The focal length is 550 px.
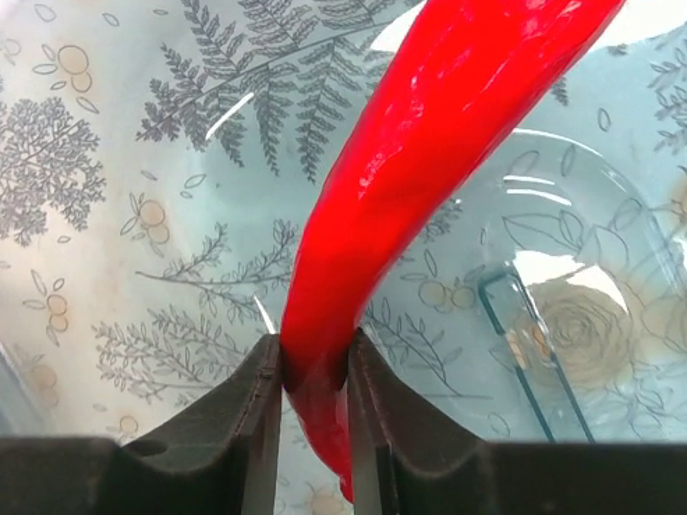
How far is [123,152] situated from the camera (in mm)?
195

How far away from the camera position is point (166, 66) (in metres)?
0.18

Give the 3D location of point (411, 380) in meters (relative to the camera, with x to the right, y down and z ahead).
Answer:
(0.025, 0.045, 0.198)

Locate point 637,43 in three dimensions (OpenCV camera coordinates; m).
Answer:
(0.083, -0.060, 0.159)

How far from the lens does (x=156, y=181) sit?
0.641 ft

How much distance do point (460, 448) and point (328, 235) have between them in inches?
2.08

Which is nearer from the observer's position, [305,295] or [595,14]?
[595,14]

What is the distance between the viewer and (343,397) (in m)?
0.14

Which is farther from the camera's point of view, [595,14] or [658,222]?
[658,222]

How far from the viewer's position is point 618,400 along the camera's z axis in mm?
186

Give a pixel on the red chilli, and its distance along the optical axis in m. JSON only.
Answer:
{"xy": [432, 132], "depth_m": 0.097}

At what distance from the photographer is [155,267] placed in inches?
8.04

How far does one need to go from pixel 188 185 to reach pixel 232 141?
2.3 cm

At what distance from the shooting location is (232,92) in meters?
0.18

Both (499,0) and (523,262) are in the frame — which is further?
(523,262)

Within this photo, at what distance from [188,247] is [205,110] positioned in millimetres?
49

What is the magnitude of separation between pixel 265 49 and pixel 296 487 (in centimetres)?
16.6

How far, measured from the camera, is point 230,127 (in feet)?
0.61
